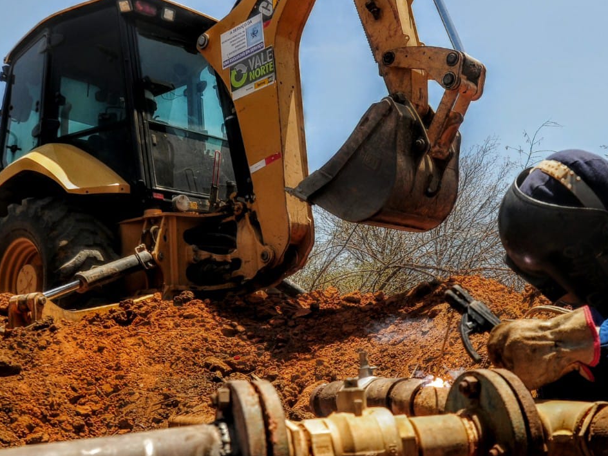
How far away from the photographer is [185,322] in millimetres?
5839

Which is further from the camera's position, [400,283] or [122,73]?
[400,283]

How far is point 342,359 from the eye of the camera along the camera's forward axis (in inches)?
211

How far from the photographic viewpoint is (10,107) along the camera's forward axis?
7916 millimetres

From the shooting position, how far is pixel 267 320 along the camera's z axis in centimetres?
635

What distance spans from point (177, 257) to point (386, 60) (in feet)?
7.86

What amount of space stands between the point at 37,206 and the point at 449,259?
5301 millimetres

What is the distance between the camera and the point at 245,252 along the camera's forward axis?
6436 mm

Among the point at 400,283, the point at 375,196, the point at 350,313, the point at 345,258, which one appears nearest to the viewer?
the point at 375,196

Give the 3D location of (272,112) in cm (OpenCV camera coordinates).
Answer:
(-25, -93, 626)

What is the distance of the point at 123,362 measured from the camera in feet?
17.8

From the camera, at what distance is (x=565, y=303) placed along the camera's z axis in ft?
9.05

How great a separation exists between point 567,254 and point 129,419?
321cm

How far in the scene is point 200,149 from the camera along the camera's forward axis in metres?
7.17

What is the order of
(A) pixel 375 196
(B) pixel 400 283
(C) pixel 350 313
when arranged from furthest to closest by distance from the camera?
(B) pixel 400 283 > (C) pixel 350 313 > (A) pixel 375 196

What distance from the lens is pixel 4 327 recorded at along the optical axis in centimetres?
590

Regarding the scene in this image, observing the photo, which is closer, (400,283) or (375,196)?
(375,196)

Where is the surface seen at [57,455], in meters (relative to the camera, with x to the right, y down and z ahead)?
(-0.40, 0.37, 1.31)

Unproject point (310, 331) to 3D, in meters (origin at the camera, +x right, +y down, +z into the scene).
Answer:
(0.06, 0.81, 6.08)

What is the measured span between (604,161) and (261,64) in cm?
433

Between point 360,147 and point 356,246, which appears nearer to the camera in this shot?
point 360,147

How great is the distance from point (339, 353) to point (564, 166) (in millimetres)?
3308

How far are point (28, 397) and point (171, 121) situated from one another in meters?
3.07
